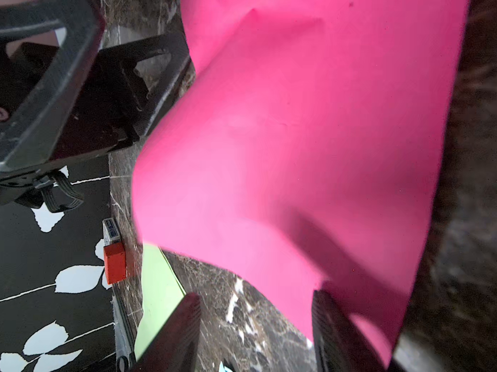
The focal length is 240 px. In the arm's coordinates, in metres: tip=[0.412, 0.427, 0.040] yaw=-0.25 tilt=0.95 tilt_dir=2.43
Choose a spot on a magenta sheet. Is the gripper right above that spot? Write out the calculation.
Magenta sheet: at (329, 196)
Where the gripper would land: (288, 282)
Error right in the picture ~ 0.020 m
Error up in the picture ~ 0.040 m
Picture right, in the arm's axes = (cos(yaw), sin(yaw)) = (cos(-0.25), sin(-0.25)) = (0.969, -0.247)
Picture up, in the arm's axes = (-sin(yaw), cos(yaw)) = (0.247, 0.969)
Move = error right * picture right + error up * picture up = 0.020 * (0.969, -0.247) + 0.040 * (0.247, 0.969) = (0.029, 0.034) m
Goal = tip + move = (0.412, 0.427) + (0.029, 0.034) = (0.441, 0.461) m
Length of the move = sqrt(0.029**2 + 0.034**2) = 0.045 m
Lined up (within 0.02 m)? 0.045 >= 0.02, so no
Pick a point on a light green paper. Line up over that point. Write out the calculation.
Light green paper: at (162, 289)
Where the gripper would land: (288, 282)
Error right in the picture ~ -0.183 m
Error up in the picture ~ -0.092 m
Picture right, in the arm's axes = (cos(yaw), sin(yaw)) = (cos(-0.25), sin(-0.25)) = (0.969, -0.247)
Picture up, in the arm's axes = (-sin(yaw), cos(yaw)) = (0.247, 0.969)
Move = error right * picture right + error up * picture up = -0.183 * (0.969, -0.247) + (-0.092) * (0.247, 0.969) = (-0.200, -0.044) m
Goal = tip + move = (0.412, 0.427) + (-0.200, -0.044) = (0.212, 0.383) m
Length of the move = sqrt((-0.200)**2 + (-0.044)**2) = 0.205 m
Lined up before the move (within 0.02 m)? 0.205 >= 0.02, so no
